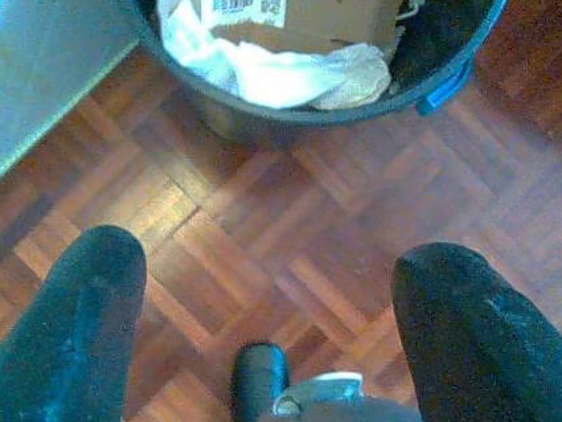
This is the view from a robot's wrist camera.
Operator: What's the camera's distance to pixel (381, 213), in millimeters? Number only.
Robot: 668
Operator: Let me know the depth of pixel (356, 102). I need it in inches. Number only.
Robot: 17.7
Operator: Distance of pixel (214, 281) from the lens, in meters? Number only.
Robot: 0.641
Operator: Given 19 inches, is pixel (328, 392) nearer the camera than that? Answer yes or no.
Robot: Yes
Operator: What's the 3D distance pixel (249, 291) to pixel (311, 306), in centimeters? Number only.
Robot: 7.8
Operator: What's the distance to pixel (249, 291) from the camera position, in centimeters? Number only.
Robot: 64.4
